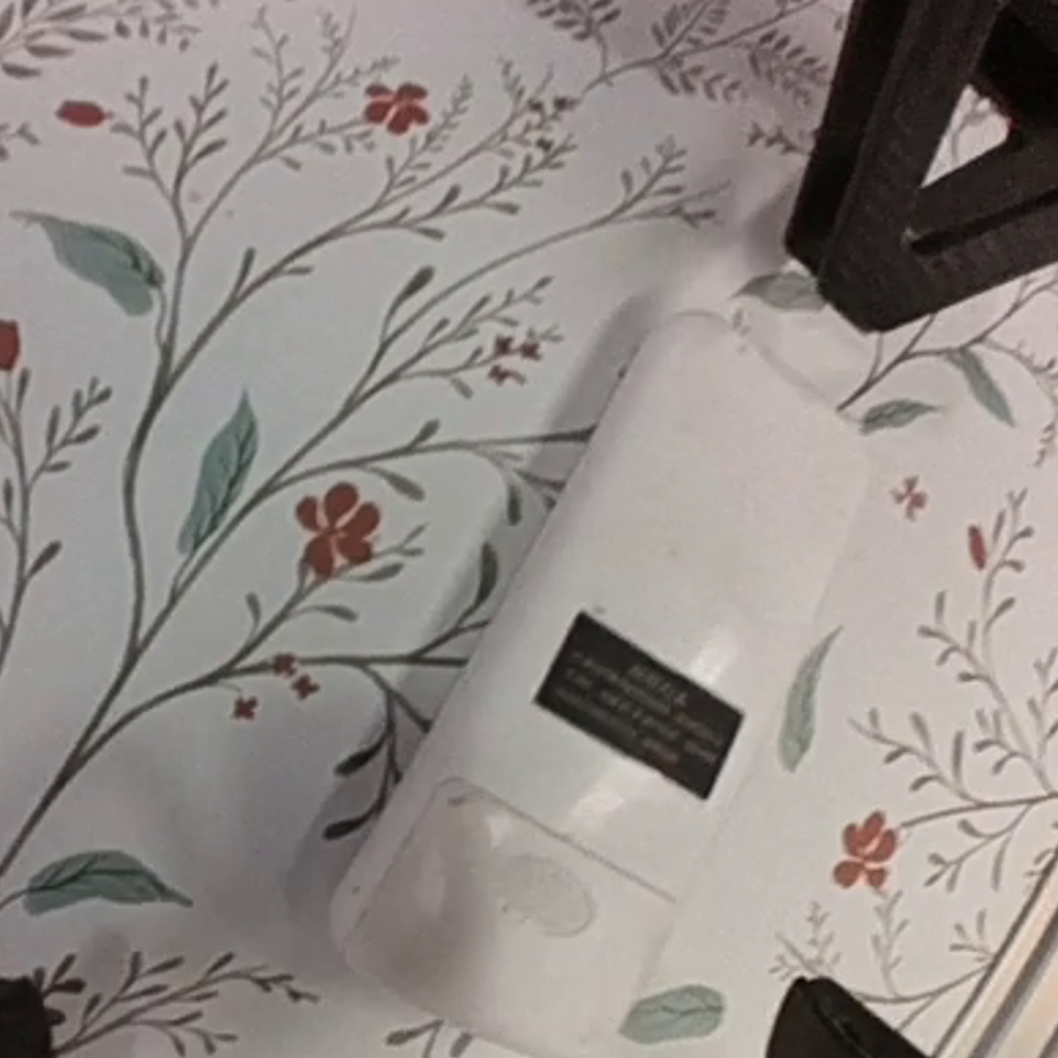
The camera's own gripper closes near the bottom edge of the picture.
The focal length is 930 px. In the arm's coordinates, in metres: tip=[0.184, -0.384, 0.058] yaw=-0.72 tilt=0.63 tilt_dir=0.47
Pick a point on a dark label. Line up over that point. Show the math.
Dark label: pixel (628, 702)
Going straight down, the gripper lands at: (326, 941)
Error right in the image ≈ 0.048 m
Error up in the image ≈ 0.039 m
Image right, in the arm's axes = (cos(yaw), sin(yaw)) = (cos(-0.72), sin(-0.72)) = (0.752, -0.659)
Image up, in the arm's axes = (-sin(yaw), cos(yaw)) = (0.659, 0.752)
Move = error right · image right + error up · image up = 0.048 · (0.752, -0.659) + 0.039 · (0.659, 0.752) = (0.062, -0.002) m
New position = tip + move = (0.184, -0.384) + (0.062, -0.002) = (0.246, -0.386) m
Length of the move = √(0.062² + (-0.002)²) = 0.062 m
Lined up to begin with (within 0.02 m)? 0.062 ≥ 0.02, so no
